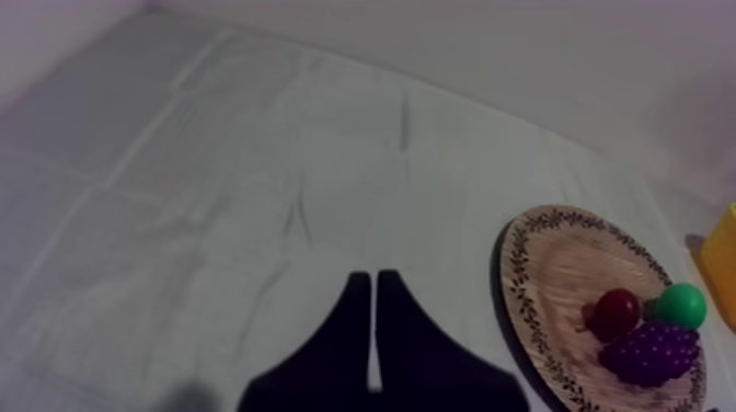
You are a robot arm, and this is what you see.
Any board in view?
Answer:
yes
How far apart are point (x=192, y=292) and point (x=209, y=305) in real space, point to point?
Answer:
about 18 millimeters
